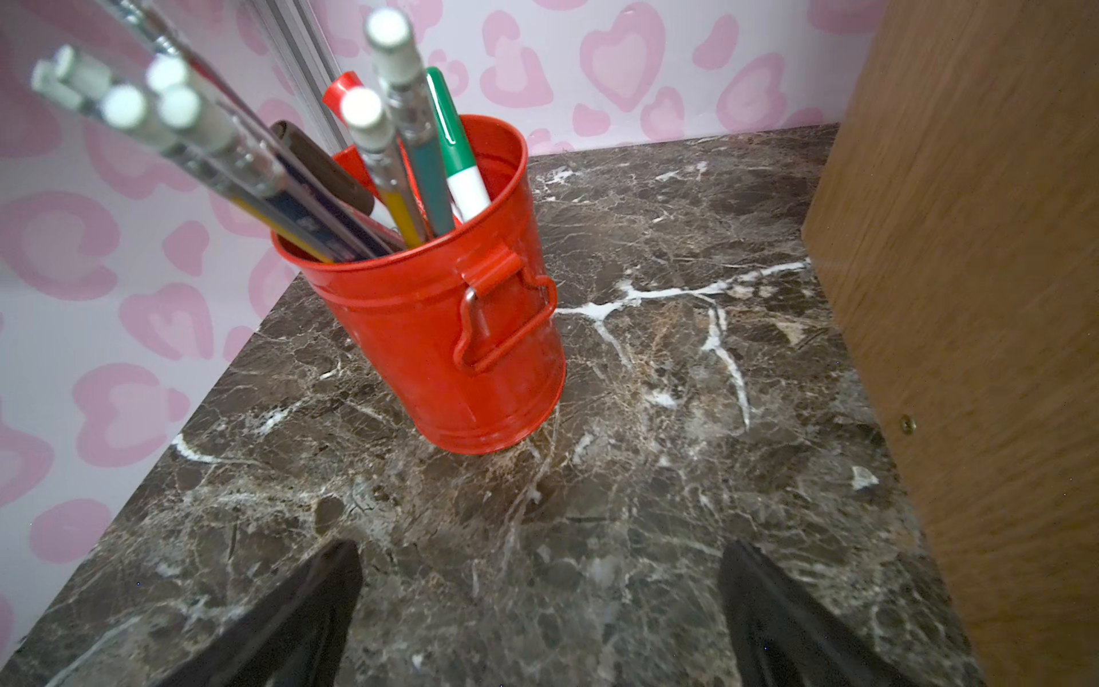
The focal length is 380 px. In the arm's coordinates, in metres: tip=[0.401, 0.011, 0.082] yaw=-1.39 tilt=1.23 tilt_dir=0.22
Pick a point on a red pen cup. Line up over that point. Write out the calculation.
Red pen cup: at (444, 311)
Spot straight below the gripper: (562, 618)
Offset right in the picture ~ -0.026 m
Offset up in the picture ~ 0.062 m
Picture right, in the arm's axes = (cos(yaw), sin(yaw)) = (cos(-1.39), sin(-1.39)) = (0.180, -0.984)
Picture up, in the arm's axes = (-sin(yaw), cos(yaw)) = (0.984, 0.180)
Move = offset right * picture right + offset up * picture up = -0.026 * (0.180, -0.984) + 0.062 * (0.984, 0.180) = (0.056, 0.037) m
Target = tip + move = (0.401, 0.011) + (0.056, 0.037) = (0.457, 0.048) m
Length of the move = sqrt(0.056**2 + 0.037**2) = 0.067 m
Lined up to begin with (within 0.02 m)? 0.067 >= 0.02, so no
